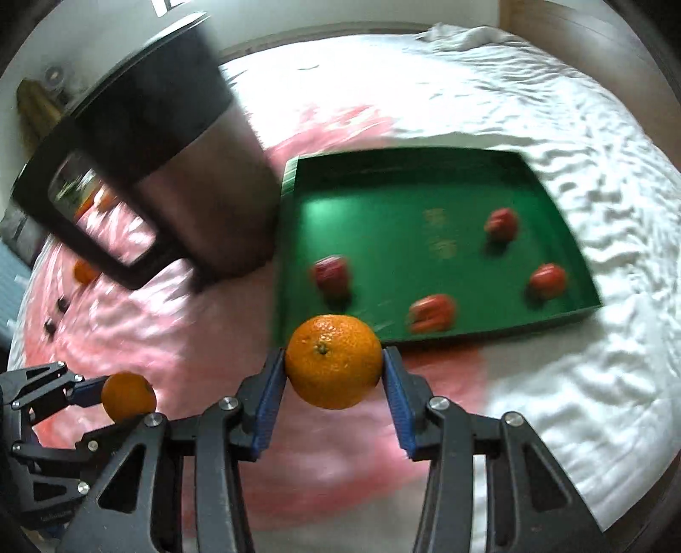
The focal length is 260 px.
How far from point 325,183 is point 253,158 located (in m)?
0.119

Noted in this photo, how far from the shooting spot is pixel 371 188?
0.277 m

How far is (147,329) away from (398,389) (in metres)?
0.250

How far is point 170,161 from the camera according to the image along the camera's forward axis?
0.133 m

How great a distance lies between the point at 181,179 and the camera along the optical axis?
0.149 metres

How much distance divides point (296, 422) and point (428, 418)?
116 millimetres

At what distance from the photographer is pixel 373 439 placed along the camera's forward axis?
0.147 meters

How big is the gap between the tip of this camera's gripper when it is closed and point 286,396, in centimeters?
7.1

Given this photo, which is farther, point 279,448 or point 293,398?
point 293,398

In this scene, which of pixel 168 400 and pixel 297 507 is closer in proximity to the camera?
pixel 297 507

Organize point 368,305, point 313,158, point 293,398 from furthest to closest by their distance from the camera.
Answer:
point 313,158 > point 368,305 > point 293,398

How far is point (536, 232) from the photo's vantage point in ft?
0.730

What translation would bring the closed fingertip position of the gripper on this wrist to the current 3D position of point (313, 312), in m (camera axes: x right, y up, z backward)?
(-0.018, 0.014, -0.088)

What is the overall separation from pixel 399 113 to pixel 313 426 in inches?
17.23

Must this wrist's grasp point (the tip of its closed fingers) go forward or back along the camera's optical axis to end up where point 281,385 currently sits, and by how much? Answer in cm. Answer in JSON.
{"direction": "back", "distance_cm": 2.6}

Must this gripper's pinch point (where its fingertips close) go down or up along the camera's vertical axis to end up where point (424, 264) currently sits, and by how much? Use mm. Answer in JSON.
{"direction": "up", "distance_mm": 55}

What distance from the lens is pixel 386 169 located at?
288 millimetres

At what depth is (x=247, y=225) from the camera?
220mm

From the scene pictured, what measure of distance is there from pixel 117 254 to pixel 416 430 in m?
0.410

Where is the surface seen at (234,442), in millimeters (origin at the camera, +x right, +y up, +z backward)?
(-29, -46, -63)

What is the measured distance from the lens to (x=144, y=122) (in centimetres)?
10.1

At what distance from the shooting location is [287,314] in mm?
212

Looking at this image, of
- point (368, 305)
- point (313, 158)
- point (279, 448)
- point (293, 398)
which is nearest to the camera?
point (279, 448)

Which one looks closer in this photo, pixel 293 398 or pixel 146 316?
pixel 293 398

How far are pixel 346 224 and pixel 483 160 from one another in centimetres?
20.2

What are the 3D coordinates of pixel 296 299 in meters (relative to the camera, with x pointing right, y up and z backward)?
(-0.032, -0.012, -0.225)

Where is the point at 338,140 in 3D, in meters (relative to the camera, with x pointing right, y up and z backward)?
(0.006, 0.188, -0.303)
